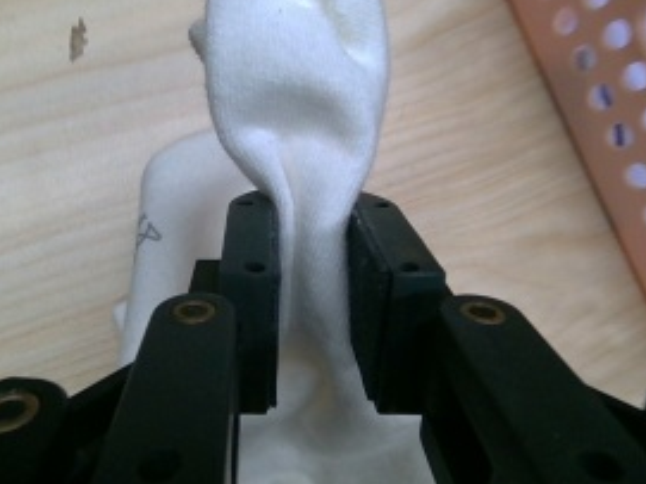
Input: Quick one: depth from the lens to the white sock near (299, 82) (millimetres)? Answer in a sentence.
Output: The z-distance from the camera to the white sock near (299, 82) is 100mm.
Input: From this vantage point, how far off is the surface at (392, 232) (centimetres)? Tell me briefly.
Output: The camera is separated from the surface at (392, 232) by 9.8cm.
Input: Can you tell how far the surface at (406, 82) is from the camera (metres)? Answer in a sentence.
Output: Seen from the camera, the surface at (406, 82) lies at a depth of 0.200m.
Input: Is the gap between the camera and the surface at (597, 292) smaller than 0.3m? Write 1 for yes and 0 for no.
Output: 1
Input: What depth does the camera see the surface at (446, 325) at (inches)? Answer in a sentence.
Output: In camera coordinates, the surface at (446, 325) has a depth of 3.0in.
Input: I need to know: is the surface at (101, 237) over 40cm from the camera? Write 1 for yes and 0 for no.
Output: 0
